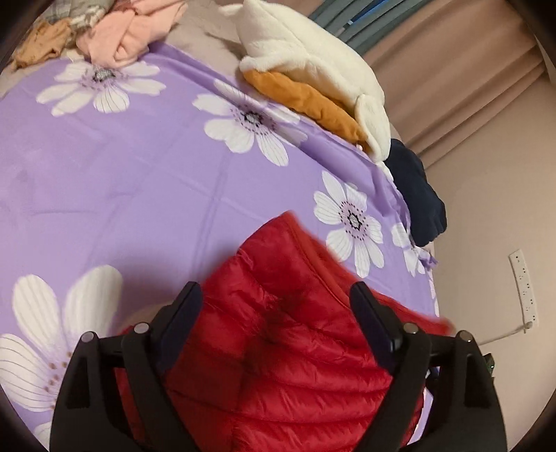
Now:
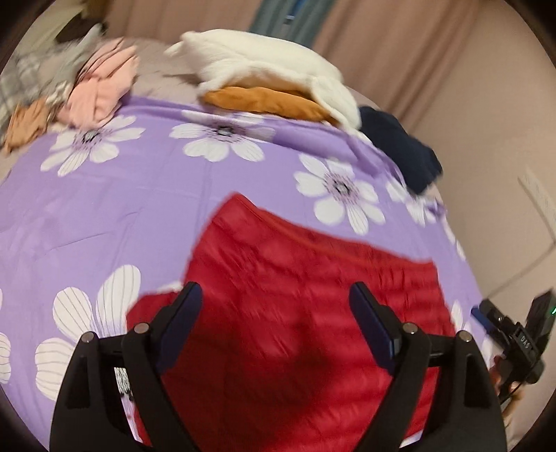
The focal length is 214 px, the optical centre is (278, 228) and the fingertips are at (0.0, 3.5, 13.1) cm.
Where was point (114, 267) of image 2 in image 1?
[92, 265]
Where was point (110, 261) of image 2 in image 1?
[86, 254]
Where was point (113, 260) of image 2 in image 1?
[90, 253]
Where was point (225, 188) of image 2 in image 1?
[241, 191]
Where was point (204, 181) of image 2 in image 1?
[219, 174]
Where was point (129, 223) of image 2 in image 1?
[118, 206]
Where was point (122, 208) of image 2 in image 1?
[113, 182]
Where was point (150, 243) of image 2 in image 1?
[140, 242]
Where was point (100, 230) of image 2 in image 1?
[82, 205]
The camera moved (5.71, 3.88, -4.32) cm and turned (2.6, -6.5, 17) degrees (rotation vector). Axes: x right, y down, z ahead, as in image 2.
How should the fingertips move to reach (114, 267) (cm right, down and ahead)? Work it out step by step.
Match in image 1: (92, 265)
Lens distortion: too large to triangulate
Estimated depth ≈ 19.4 cm
Right of the camera ≈ -19.3 cm
Down from the camera ≈ 4.7 cm
From the fingertips = (right, down, depth) − fingertips = (-19.3, 4.7, 19.4) − (0.0, 3.5, 13.1) = (-19.3, 1.2, 6.3) cm
Between the fingers? no
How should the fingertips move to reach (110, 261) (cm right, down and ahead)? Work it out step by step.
Match in image 1: (86, 254)
Lens distortion: too large to triangulate
Estimated depth ≈ 19.6 cm
Right of the camera ≈ -20.3 cm
Down from the camera ≈ 4.0 cm
From the fingertips = (right, down, depth) − fingertips = (-20.3, 4.0, 19.6) − (0.0, 3.5, 13.1) = (-20.3, 0.5, 6.5) cm
Between the fingers? no
